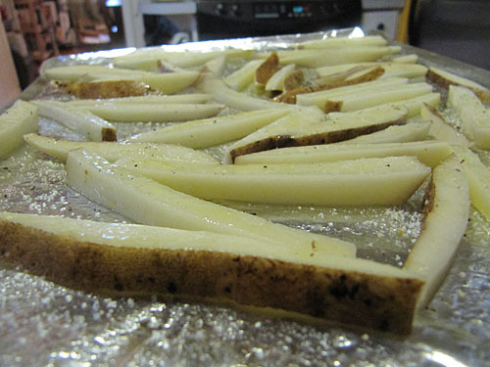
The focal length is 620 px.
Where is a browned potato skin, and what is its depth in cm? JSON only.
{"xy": [308, 138], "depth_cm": 24.0}
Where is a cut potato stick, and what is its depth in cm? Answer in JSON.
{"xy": [294, 179], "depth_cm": 21.0}
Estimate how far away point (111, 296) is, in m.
0.18
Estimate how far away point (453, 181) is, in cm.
20.8
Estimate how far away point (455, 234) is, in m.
0.19
